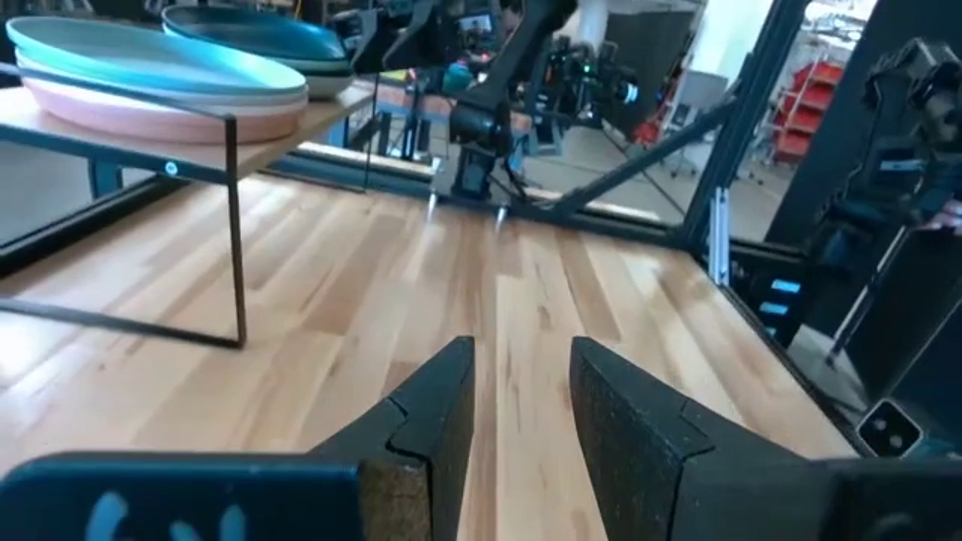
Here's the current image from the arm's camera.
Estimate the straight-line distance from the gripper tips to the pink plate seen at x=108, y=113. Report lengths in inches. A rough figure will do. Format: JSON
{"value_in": 12}
